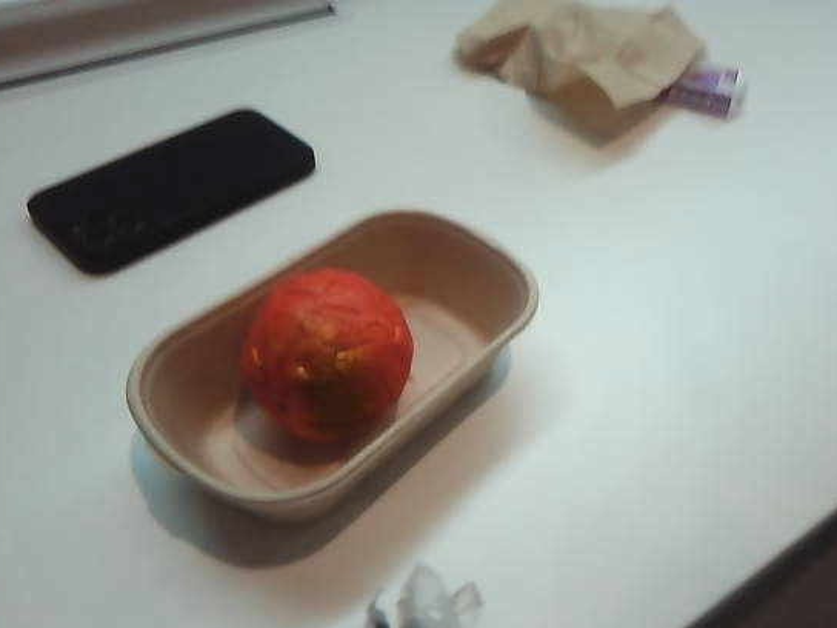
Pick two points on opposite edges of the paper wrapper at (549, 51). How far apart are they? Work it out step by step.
Actual span ≈ 18.5 cm
Edge pixels: (457, 44), (692, 62)
Span in the image = √((692 − 457)² + (62 − 44)²) = 236 px
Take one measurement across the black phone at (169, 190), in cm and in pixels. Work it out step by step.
Actual span ≈ 16.7 cm
Edge pixels: (51, 241), (298, 137)
Span in the image = √((298 − 51)² + (241 − 137)²) = 268 px
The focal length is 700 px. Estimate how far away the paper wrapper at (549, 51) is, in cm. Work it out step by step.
Depth = focal length × actual span / span in the image = 700 × 18.5 / 236 = 54.9 cm
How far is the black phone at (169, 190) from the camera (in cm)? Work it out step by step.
Depth = focal length × actual span / span in the image = 700 × 16.7 / 268 = 43.6 cm
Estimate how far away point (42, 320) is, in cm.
37.0
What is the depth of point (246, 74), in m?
0.547
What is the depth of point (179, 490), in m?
0.310
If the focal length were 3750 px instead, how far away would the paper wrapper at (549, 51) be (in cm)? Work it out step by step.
Depth = focal length × actual span / span in the image = 3750 × 18.5 / 236 = 294.0 cm
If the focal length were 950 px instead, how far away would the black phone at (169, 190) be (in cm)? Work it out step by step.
Depth = focal length × actual span / span in the image = 950 × 16.7 / 268 = 59.2 cm
